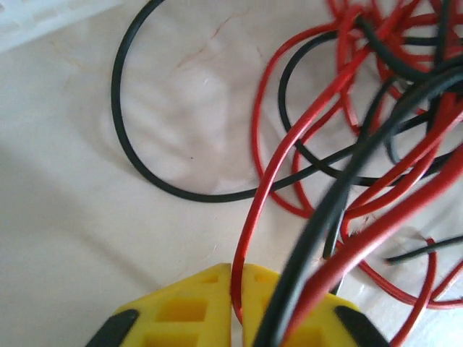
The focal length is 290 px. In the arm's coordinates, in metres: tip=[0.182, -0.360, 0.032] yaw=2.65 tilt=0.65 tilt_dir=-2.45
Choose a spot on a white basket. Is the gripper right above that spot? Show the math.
White basket: at (26, 19)
Where the gripper would land: (225, 270)
Offset right in the image ≈ -0.070 m
Offset up in the image ≈ 0.086 m
Image right, in the arm's axes = (cos(yaw), sin(yaw)) = (cos(2.65), sin(2.65)) = (-0.882, 0.472)
Image up, in the arm's axes = (-sin(yaw), cos(yaw)) = (-0.472, -0.882)
Move = offset right · image right + offset up · image up = -0.070 · (-0.882, 0.472) + 0.086 · (-0.472, -0.882) = (0.021, -0.109) m
Goal = tip + move = (0.182, -0.360) + (0.021, -0.109) = (0.203, -0.469) m
Distance to move = √(0.021² + (-0.109)²) = 0.111 m
Lined up (within 0.02 m)? 0.111 ≥ 0.02, so no
